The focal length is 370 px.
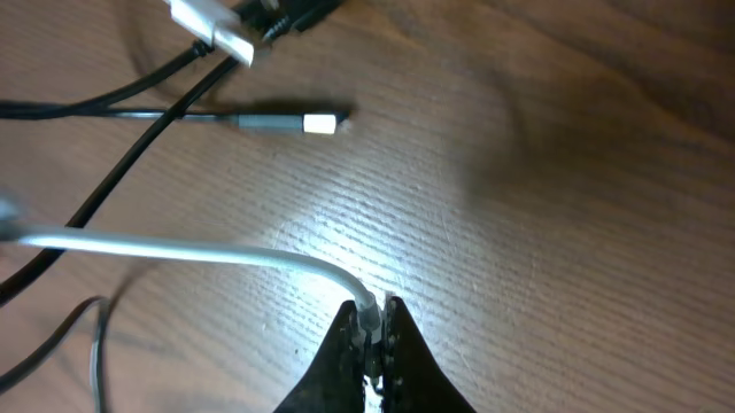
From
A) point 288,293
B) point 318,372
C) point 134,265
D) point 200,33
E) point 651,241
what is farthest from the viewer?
point 134,265

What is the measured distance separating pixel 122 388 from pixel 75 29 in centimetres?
19.5

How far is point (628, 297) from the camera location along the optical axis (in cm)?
12.9

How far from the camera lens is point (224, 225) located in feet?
0.56

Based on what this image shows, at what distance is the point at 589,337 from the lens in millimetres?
135

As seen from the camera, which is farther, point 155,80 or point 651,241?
point 155,80

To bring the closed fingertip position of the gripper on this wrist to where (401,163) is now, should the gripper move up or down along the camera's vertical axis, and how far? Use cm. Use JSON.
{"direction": "up", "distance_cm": 5.1}

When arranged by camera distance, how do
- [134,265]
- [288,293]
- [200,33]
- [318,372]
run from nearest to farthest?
[318,372] < [200,33] < [288,293] < [134,265]

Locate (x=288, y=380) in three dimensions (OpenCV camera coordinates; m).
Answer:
(-0.036, 0.085, 0.179)

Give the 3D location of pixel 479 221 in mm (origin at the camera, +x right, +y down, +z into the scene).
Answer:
(43, 6, 138)

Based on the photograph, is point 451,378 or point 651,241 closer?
point 651,241

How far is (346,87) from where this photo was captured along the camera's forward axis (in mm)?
143

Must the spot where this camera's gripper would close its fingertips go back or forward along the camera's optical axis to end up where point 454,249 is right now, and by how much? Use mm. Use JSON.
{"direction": "forward", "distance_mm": 48}

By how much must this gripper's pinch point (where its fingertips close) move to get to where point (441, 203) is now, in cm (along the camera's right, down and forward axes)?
(2.9, -3.5, 4.6)

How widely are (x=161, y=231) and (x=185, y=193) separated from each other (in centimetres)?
2.6

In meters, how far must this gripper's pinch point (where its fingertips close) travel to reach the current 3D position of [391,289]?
0.06

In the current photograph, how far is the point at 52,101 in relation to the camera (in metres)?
0.19

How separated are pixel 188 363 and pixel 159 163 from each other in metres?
0.11

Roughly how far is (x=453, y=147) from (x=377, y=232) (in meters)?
0.04

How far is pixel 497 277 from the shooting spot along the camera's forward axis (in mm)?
140

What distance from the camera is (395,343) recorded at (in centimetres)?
7.2

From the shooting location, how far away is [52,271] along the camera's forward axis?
21.3 centimetres

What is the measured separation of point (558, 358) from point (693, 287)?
50 millimetres

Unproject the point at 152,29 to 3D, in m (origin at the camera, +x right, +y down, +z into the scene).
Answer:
(-0.093, -0.077, 0.163)

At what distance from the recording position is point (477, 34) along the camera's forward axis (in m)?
0.13

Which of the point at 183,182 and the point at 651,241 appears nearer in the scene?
the point at 651,241
